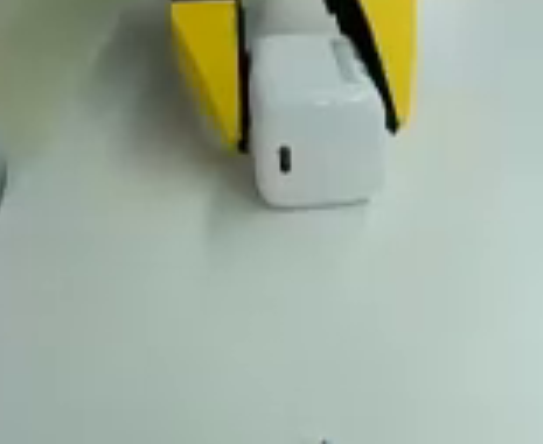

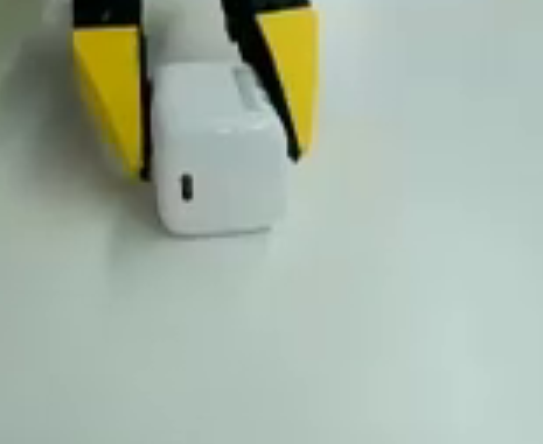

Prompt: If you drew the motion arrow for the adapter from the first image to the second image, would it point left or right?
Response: Left

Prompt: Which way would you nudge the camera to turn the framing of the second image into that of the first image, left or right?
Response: Left

